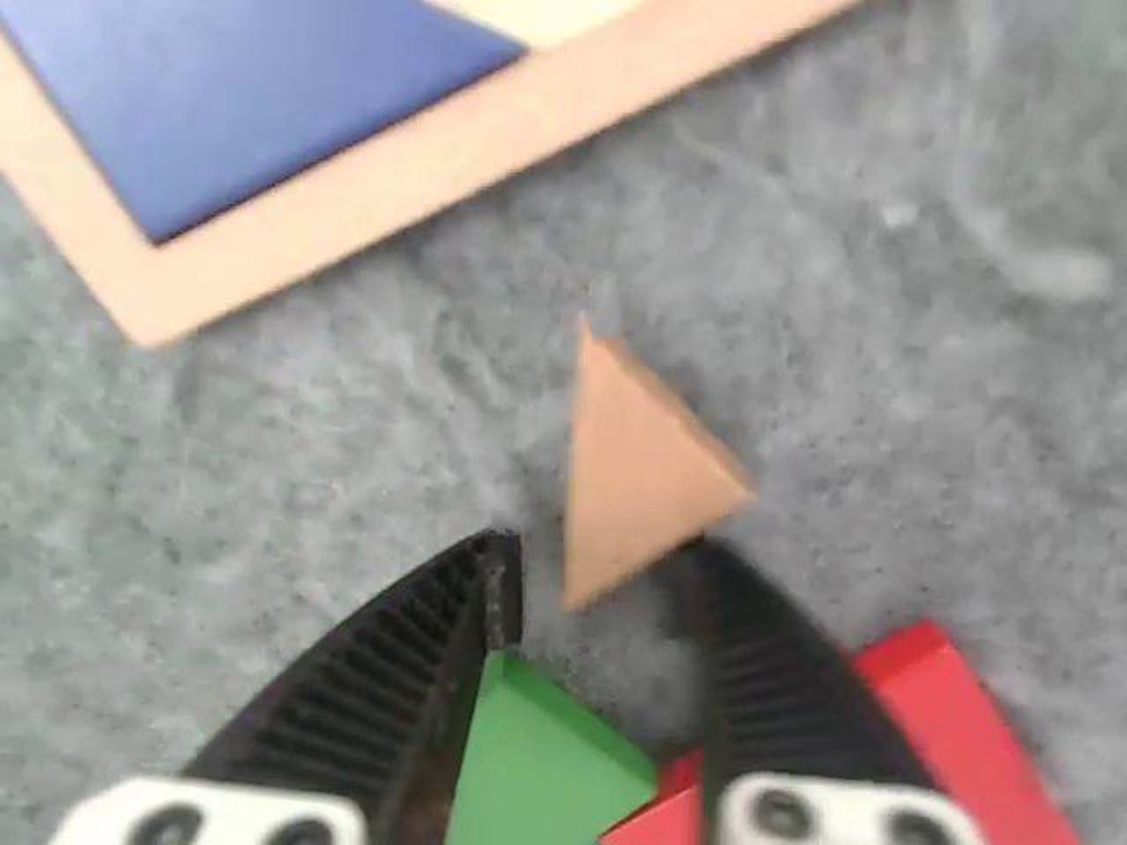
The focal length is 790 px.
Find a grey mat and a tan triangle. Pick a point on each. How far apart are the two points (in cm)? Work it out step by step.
Grey mat: pixel (916, 264), depth: about 11.2 cm
Tan triangle: pixel (640, 460), depth: about 11.5 cm
Difference in the image plane: about 4.8 cm
Depth difference = 11.5 - 11.2 = 0.3 cm
Straight-line distance = sqrt(difference in the image plane^2 + depth difference^2) = sqrt(4.8^2 + 0.3^2) = 4.8 cm
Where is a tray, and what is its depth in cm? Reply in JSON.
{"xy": [441, 176], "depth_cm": 9.6}
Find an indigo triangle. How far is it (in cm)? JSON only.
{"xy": [245, 81], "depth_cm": 9.0}
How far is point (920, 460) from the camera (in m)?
0.125
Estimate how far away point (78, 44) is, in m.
0.087
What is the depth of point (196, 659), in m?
0.130
